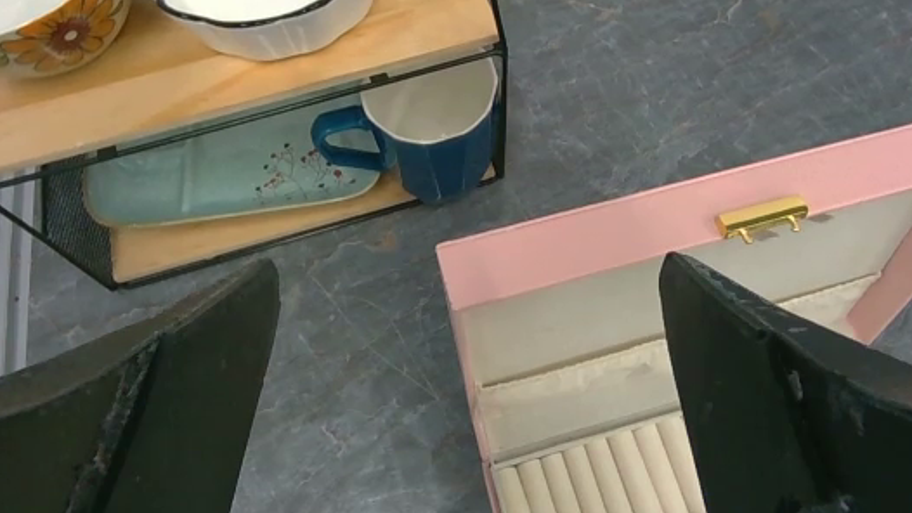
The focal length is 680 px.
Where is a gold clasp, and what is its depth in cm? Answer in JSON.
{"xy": [744, 222], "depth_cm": 24.0}
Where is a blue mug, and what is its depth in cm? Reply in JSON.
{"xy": [427, 122], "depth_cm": 44.7}
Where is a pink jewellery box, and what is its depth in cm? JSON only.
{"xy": [571, 489], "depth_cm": 36.4}
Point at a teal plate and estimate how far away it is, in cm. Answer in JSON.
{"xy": [262, 165], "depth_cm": 50.6}
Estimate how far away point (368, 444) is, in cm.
44.1
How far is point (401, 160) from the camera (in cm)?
42.2
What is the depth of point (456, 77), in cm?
43.1
